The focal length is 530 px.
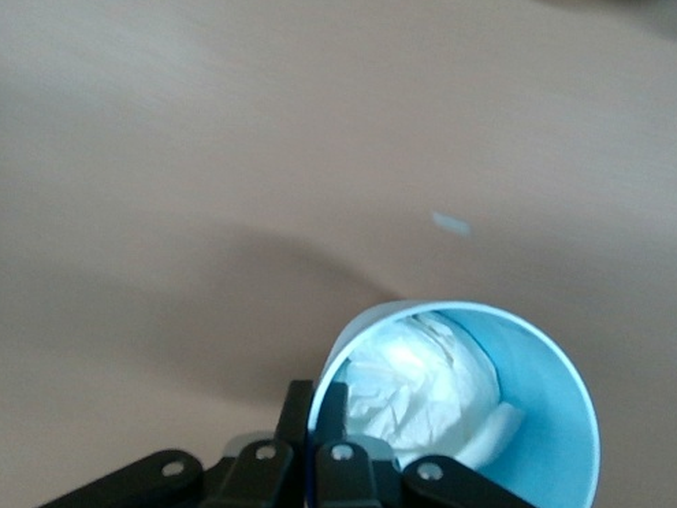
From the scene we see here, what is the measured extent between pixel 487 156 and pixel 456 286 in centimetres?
5.7

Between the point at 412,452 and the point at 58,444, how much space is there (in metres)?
0.162

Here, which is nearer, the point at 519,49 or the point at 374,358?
the point at 374,358

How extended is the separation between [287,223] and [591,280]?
135mm

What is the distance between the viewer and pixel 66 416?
9.32 inches

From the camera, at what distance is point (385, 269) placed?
22.7 cm

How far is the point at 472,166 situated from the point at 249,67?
9.9 centimetres

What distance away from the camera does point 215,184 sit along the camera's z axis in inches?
8.57

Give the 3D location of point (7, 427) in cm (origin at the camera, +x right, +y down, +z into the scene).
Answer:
(-14.5, 7.6, 23.7)

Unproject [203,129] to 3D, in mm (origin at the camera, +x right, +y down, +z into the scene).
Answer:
(-55, -50, 213)

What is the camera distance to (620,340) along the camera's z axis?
236mm

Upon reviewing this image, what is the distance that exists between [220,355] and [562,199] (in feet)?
0.529

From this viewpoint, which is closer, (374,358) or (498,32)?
(374,358)

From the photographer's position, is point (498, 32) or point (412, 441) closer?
point (412, 441)

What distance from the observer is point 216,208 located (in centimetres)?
22.0

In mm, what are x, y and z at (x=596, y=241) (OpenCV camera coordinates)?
(112, -5, 227)

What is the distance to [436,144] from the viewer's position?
216mm

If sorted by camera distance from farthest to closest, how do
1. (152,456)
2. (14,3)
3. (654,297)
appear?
(654,297) > (14,3) > (152,456)

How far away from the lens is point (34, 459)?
9.47 inches

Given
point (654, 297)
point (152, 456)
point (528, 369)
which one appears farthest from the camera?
point (654, 297)

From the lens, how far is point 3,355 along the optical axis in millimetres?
230

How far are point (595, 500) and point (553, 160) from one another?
16.3 centimetres

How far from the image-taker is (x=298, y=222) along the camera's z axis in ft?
0.728
